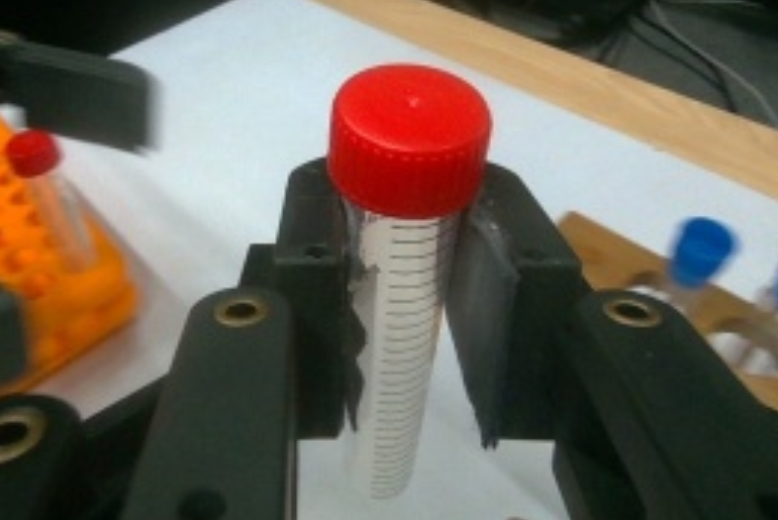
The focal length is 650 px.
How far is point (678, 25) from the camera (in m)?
1.721
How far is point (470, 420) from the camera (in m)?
0.282
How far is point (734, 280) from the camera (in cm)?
32.6
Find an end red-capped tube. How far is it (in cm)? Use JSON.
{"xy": [411, 120], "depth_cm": 7.0}
